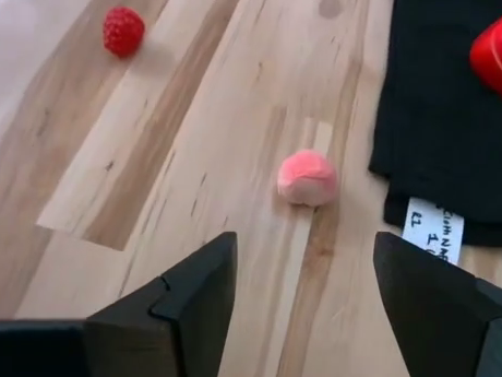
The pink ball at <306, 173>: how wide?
Roughly 2.9 centimeters.
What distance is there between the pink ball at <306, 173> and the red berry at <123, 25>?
Roughly 13.8 centimeters.
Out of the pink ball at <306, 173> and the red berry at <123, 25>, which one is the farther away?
The red berry.
